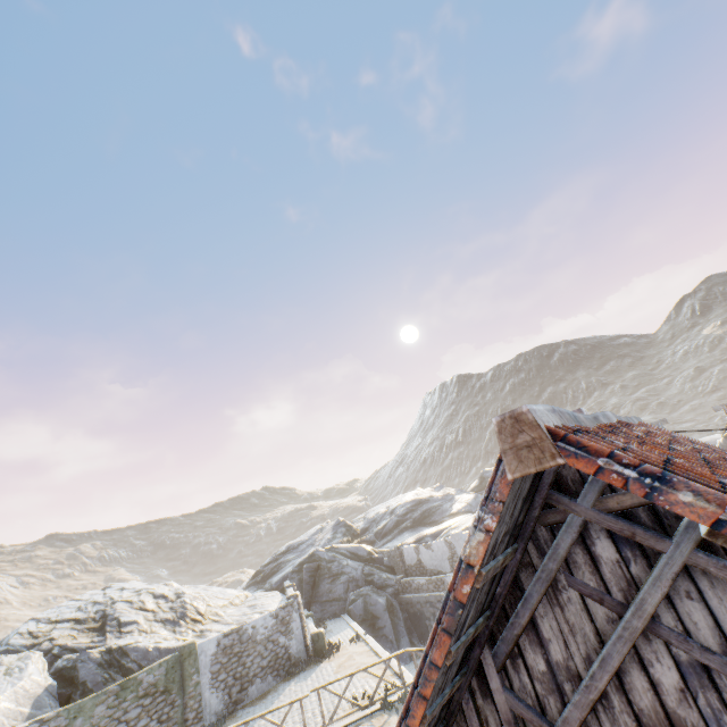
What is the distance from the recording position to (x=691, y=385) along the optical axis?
2908 inches

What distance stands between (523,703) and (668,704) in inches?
31.6

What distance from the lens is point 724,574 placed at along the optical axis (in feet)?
5.92

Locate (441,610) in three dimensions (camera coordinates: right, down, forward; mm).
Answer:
(449, 1426, 2098)

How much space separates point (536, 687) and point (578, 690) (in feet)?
0.87

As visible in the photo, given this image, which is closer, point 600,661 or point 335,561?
point 600,661

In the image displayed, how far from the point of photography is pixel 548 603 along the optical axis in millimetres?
2307

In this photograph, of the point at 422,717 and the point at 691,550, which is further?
the point at 422,717

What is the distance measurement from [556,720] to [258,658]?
20.2 metres

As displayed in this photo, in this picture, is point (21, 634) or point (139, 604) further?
point (139, 604)

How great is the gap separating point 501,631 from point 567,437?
1.60m

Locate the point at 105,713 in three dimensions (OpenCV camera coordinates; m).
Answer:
(-9.26, 12.56, 13.02)

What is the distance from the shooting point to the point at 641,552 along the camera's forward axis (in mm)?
2045

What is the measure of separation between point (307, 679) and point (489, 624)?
19411mm

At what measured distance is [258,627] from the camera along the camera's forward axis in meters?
18.0

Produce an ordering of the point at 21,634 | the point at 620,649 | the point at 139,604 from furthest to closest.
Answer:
the point at 139,604, the point at 21,634, the point at 620,649

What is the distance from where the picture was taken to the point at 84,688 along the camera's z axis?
15.0m

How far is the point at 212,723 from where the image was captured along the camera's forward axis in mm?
14773

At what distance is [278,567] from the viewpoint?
119 feet

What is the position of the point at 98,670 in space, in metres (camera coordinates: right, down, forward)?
(-11.35, 13.15, 15.55)

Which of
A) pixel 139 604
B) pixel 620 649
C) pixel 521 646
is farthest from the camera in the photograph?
pixel 139 604

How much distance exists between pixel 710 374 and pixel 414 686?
100110 mm

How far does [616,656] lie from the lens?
6.67ft
